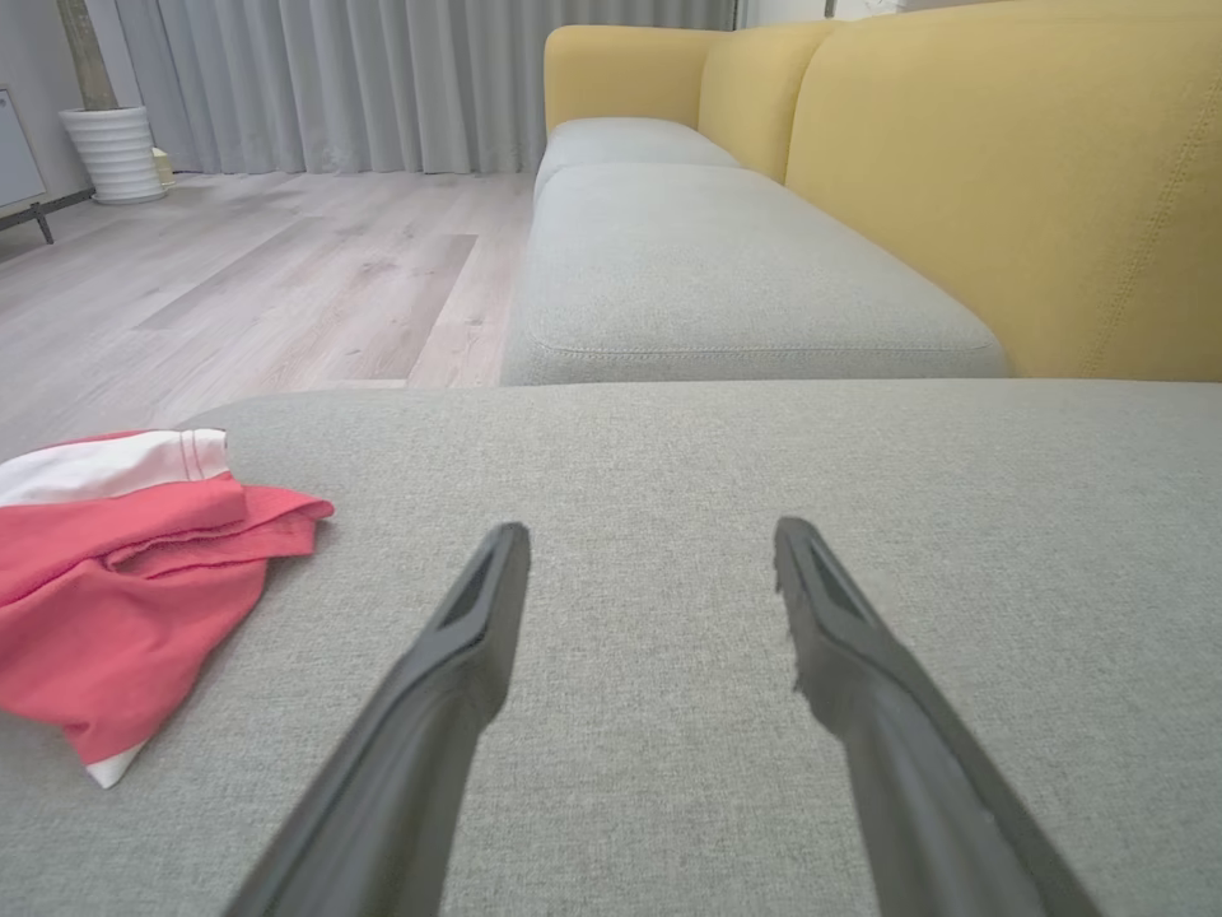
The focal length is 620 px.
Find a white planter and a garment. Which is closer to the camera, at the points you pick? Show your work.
White planter: at (107, 131), depth: about 248.5 cm
Garment: at (45, 594), depth: about 21.5 cm
Depths: 21.5 < 248.5
Answer: garment
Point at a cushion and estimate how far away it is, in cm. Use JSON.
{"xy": [702, 278], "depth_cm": 72.1}
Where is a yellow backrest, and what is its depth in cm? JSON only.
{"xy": [1132, 163], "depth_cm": 57.2}
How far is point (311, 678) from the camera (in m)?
0.241
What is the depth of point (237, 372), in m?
1.302
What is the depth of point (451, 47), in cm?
308.5
